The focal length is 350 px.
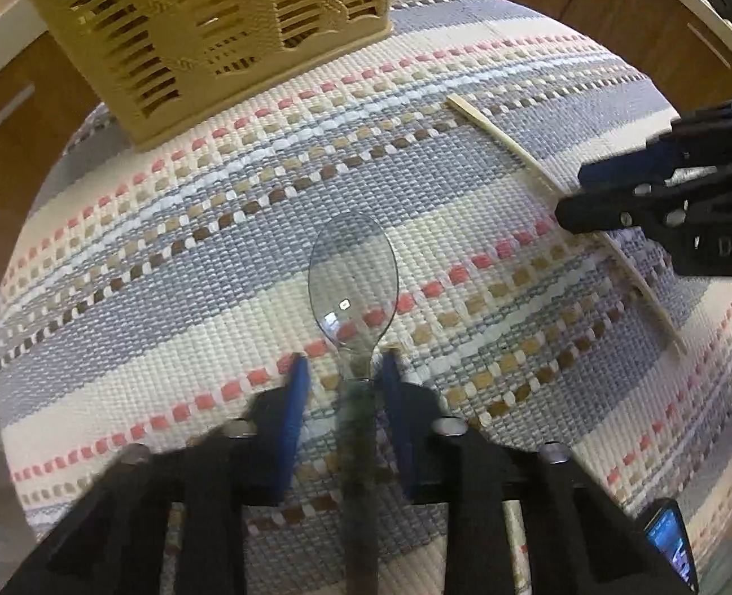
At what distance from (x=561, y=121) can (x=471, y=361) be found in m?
0.16

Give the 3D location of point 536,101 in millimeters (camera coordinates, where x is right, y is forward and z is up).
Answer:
(108, 172, 119)

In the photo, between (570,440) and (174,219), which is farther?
(174,219)

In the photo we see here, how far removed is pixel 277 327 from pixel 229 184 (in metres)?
0.07

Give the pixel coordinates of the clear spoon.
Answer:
[354, 293]

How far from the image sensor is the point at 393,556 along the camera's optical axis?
0.368ft

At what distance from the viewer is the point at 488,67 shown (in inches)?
7.00

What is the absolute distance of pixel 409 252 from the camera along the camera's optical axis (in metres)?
0.14

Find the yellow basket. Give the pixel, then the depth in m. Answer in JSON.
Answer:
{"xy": [212, 0], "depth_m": 0.100}

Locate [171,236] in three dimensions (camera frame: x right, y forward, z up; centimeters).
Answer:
(-9.2, 14.4, 2.8)

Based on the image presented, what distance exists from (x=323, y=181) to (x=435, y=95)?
8.6 centimetres

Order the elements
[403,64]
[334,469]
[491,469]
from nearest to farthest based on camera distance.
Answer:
[491,469], [334,469], [403,64]

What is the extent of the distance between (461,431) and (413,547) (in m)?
0.07

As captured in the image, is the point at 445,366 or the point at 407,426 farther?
the point at 445,366

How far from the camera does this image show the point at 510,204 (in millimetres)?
152

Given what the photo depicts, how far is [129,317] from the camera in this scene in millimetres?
134

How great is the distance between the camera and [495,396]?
131 mm

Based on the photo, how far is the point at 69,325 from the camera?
13.1 centimetres

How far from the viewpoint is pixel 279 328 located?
135 millimetres
